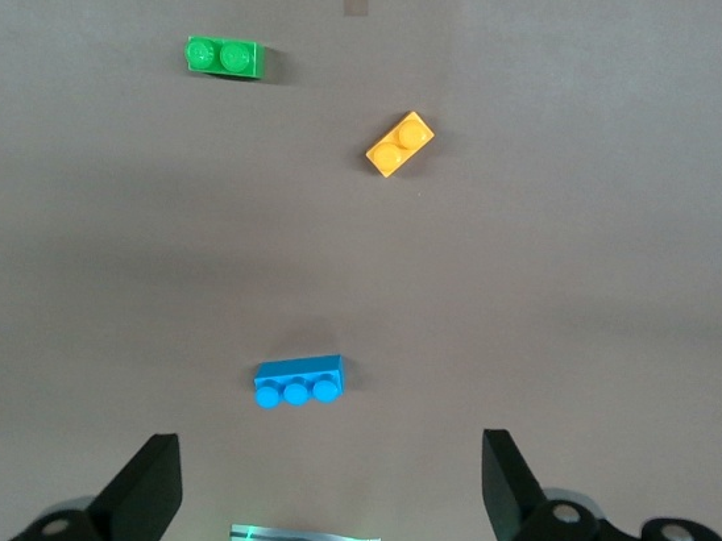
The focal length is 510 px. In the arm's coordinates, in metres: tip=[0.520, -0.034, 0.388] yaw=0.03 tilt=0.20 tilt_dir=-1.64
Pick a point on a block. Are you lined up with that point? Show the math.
Block: at (410, 136)
Where the gripper would land: (363, 200)
Gap right in the image ≈ 0.046 m
Gap up in the image ≈ 0.070 m
Image right, in the arm's axes = (cos(yaw), sin(yaw)) = (cos(0.03), sin(0.03)) = (1.000, 0.030)
Image up, in the arm's axes = (-sin(yaw), cos(yaw)) = (-0.030, 1.000)
Move = gap right × image right + gap up × image up = 0.046 × (1.000, 0.030) + 0.070 × (-0.030, 1.000) = (0.044, 0.071) m
New position = tip + move = (0.520, -0.034) + (0.044, 0.071) = (0.564, 0.037) m
Distance to move = √(0.044² + 0.071²) = 0.084 m
Lined up (within 0.02 m)? 0.084 ≥ 0.02, so no
